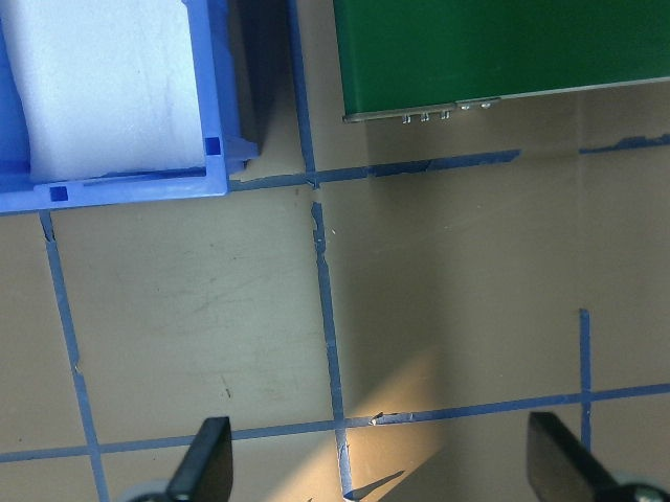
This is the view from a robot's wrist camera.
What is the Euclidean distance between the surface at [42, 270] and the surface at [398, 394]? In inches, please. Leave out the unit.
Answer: 13.8
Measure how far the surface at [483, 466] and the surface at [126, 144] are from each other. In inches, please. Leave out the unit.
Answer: 17.6
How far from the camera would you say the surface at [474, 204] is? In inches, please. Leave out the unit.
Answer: 17.2
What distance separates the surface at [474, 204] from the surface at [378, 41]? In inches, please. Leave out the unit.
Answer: 6.7
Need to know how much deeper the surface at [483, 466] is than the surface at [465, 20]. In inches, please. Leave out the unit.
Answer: 5.7
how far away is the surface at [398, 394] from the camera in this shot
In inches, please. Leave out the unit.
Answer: 18.5
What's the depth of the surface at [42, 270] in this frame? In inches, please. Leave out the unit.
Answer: 17.4
